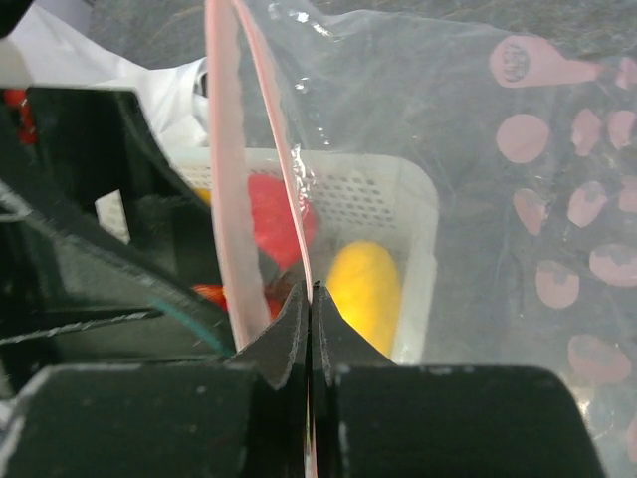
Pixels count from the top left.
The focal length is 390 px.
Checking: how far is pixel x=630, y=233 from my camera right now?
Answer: The depth is 27.3 cm.
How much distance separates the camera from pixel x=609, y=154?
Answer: I'd say 28.8 cm.
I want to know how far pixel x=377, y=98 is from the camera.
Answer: Pixel x=377, y=98 sits about 38.9 cm away.
